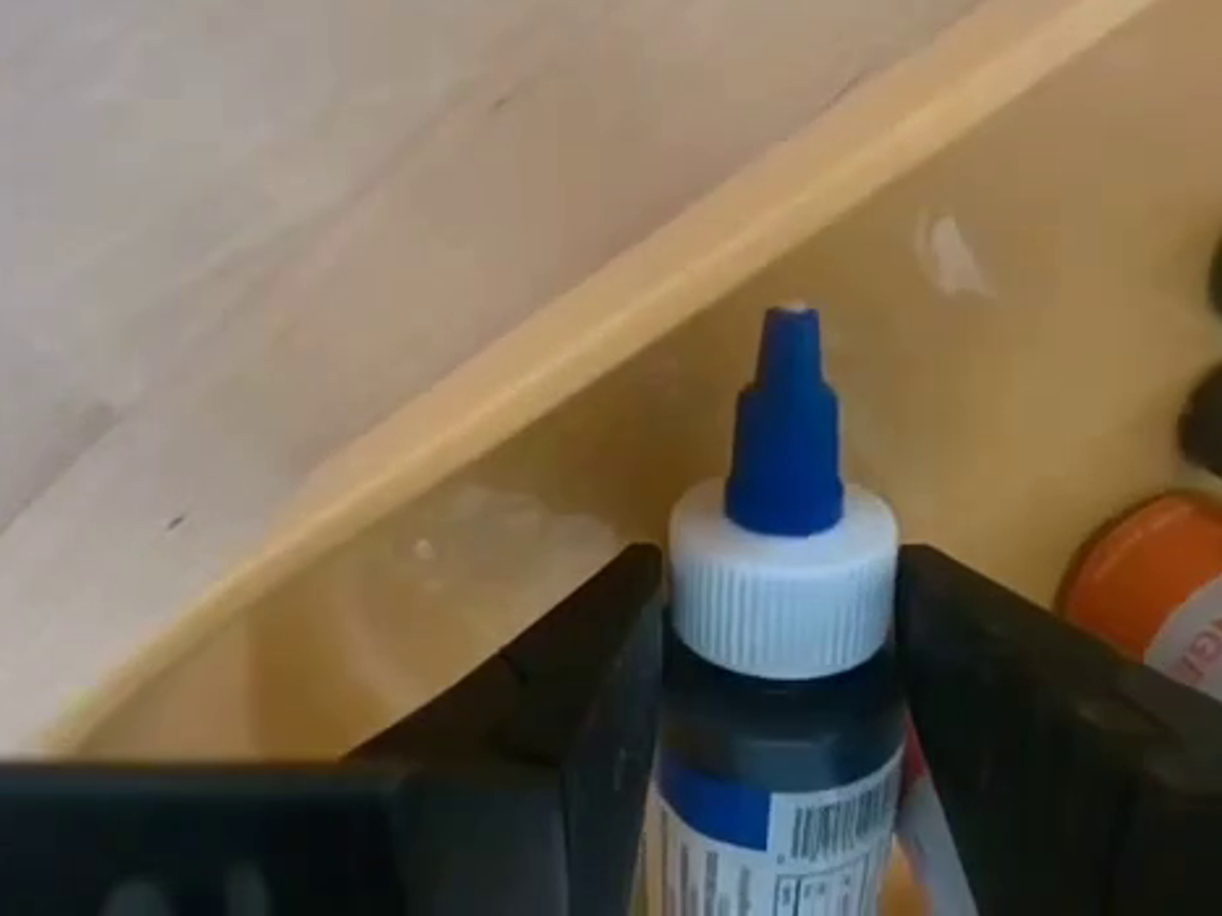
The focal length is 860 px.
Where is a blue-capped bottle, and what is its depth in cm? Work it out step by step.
Location: (783, 705)
Opposite edges: (673, 607), (890, 620)
Size in the image = sqrt((890 - 673)^2 + (620 - 607)^2) = 217 px
True size ≈ 2.4 cm
Depth = focal length * true size / size in the image = 860 * 2.4 / 217 = 9.5 cm
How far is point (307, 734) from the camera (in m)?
0.125
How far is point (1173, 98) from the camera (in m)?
0.111
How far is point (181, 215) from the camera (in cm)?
9.8
